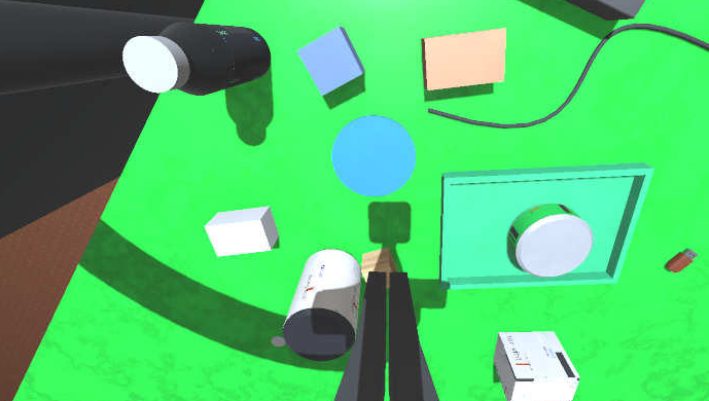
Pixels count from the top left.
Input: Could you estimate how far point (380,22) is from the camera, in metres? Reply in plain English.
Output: Point (380,22) sits 0.306m from the camera.
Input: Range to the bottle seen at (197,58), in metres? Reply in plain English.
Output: Along the camera's viewing axis, the bottle seen at (197,58) is 0.218m out.
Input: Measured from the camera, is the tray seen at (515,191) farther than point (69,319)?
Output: no
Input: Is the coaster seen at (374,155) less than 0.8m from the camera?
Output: yes
